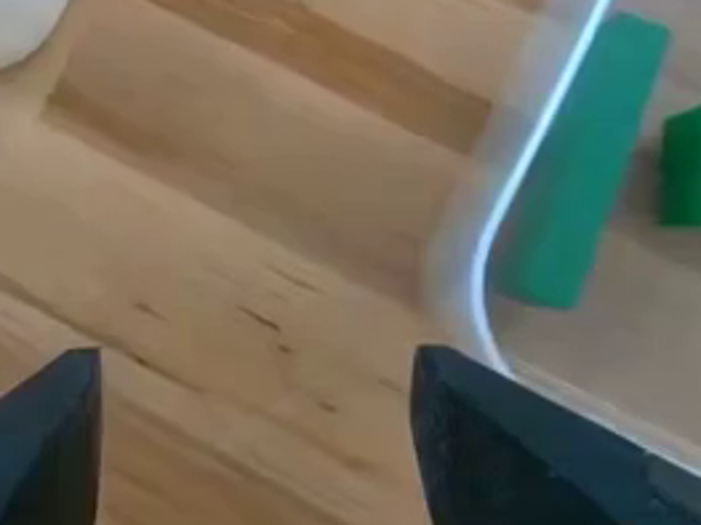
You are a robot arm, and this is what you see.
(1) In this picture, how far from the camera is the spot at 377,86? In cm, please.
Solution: I'd estimate 24.6 centimetres.
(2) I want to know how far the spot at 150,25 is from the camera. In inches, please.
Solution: 9.3 inches or so.
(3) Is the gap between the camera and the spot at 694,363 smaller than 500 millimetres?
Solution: Yes
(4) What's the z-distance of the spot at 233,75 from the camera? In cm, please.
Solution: 24.0 centimetres or so.
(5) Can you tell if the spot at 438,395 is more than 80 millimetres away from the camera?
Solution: Yes
